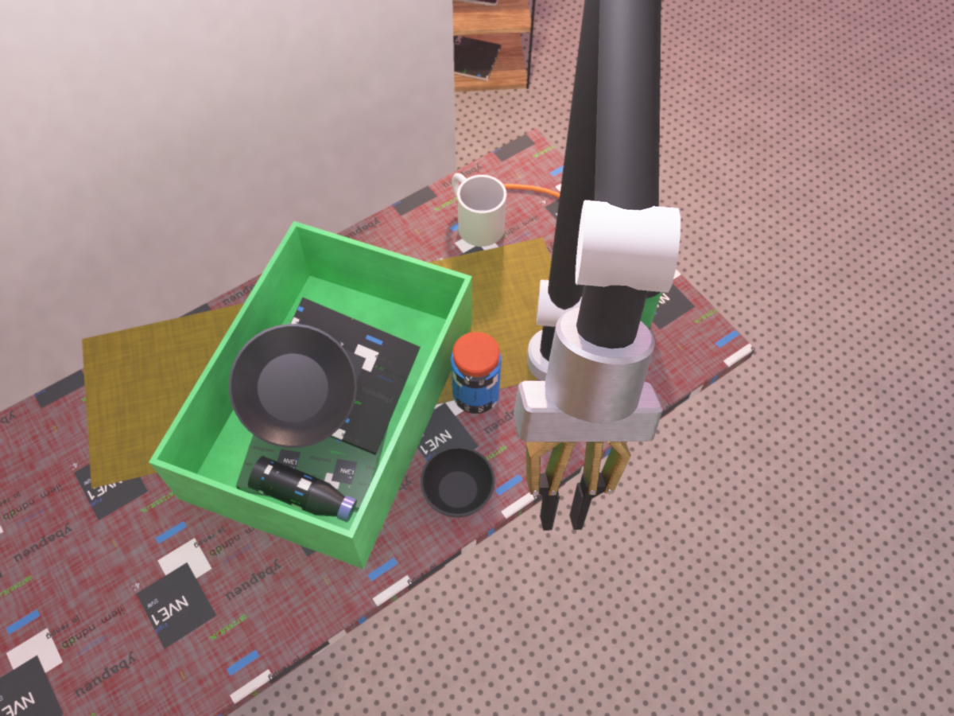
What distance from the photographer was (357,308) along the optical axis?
50.33 inches

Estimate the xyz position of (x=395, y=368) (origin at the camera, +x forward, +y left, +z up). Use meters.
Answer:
(1.143, 0.105, -0.014)

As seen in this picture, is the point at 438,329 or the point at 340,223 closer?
the point at 438,329

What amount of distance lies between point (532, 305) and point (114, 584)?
0.664m

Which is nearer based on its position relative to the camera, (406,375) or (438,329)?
(406,375)

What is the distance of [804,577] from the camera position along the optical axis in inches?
76.78

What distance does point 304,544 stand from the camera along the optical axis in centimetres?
109.5

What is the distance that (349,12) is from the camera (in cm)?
138.9

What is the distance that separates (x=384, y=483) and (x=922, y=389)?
5.442ft

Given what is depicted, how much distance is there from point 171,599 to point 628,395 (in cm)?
70.0

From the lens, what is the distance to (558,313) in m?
1.088

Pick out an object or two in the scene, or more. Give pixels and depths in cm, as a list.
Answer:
- bowl [457,481]: 114.6 cm
- plate [292,386]: 110.9 cm

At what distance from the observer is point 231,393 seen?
42.08 inches

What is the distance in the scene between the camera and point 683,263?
93.30 inches

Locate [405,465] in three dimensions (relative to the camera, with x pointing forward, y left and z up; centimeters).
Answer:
(114.0, 9.2, -13.9)

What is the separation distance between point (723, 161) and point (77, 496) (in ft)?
6.601

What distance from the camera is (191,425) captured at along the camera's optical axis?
109.3cm

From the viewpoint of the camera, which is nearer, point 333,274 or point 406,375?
point 406,375
